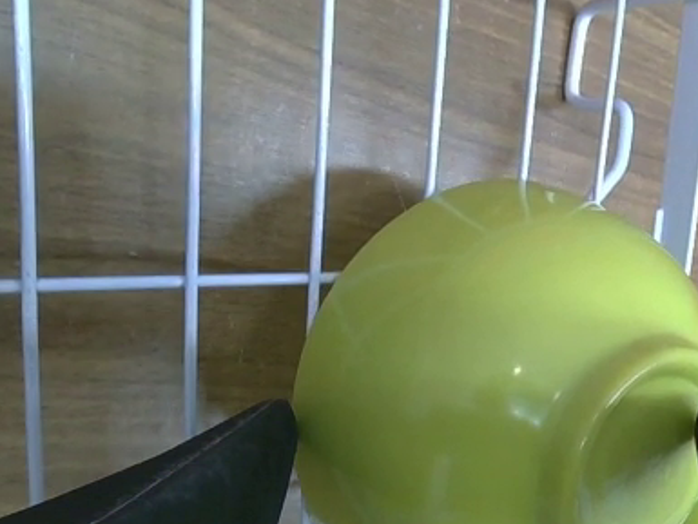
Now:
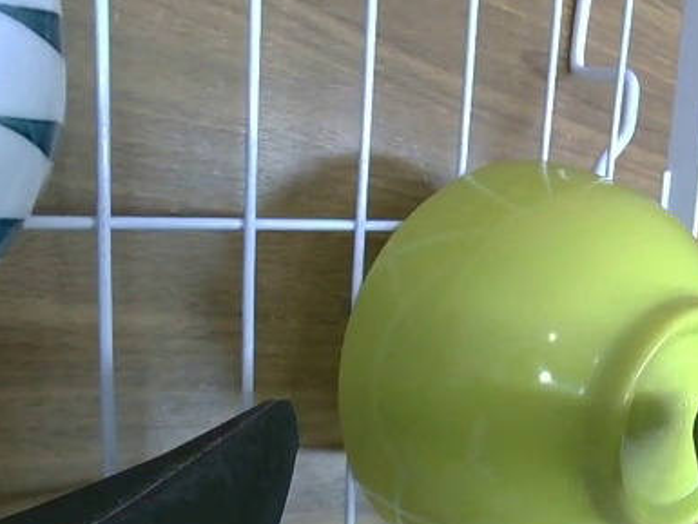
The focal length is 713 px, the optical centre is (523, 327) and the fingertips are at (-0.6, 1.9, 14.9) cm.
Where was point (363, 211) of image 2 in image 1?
[318, 262]
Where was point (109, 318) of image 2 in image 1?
[37, 380]
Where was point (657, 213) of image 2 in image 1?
[642, 243]
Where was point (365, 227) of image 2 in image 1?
[319, 280]
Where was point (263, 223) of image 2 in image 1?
[207, 280]
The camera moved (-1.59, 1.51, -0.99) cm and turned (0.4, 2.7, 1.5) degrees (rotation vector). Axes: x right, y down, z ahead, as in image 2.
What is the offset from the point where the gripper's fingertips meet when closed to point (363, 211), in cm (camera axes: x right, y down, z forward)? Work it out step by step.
Same point in image 1: (318, 262)
Lens distortion: small
Corrected for the turn = (318, 262) rotated by (-0.4, -2.7, -1.5) degrees = (280, 272)
Disparity in x = 280 - 363 = -83 px
Pixels from centre = 280 - 523 = -243 px
Depth = (focal length * move right - pixels from centre * move ahead) / disparity = (713 * (-1.59) - (-243) * (-0.99)) / (-83) = (-1133.67 - 240.57) / (-83) = -1374.24 / (-83) = 16.6 cm
Right of the camera = (x - centre x) * depth / focal length = (363 - 523) * 16.6 / 713 = -3.7 cm
Down from the camera = (y - centre y) * depth / focal length = (211 - 327) * 16.6 / 713 = -2.7 cm
From the fingertips = (right, down, depth) - fingertips = (-3.7, -2.7, 16.6) - (-0.6, 1.9, 14.9) = (-3.1, -4.6, 1.7) cm
Is that point where the fingertips would close? no
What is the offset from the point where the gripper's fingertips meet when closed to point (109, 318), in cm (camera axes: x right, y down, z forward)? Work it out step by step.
Same point in image 1: (37, 380)
Lens distortion: small
Corrected for the turn = (37, 380) rotated by (-0.4, -2.7, -1.5) degrees = (-13, 401)
Disparity in x = -13 - 109 = -122 px
Pixels from centre = -13 - 523 = -536 px
Depth = (focal length * move right - pixels from centre * move ahead) / disparity = (713 * (-1.59) - (-536) * (-0.99)) / (-122) = (-1133.67 - 530.64) / (-122) = -1664.31 / (-122) = 13.6 cm
Right of the camera = (x - centre x) * depth / focal length = (109 - 523) * 13.6 / 713 = -7.9 cm
Down from the camera = (y - centre y) * depth / focal length = (318 - 327) * 13.6 / 713 = -0.2 cm
From the fingertips = (right, down, depth) - fingertips = (-7.9, -0.2, 13.6) - (-0.6, 1.9, 14.9) = (-7.3, -2.1, -1.3) cm
Is that point where the fingertips would close? no
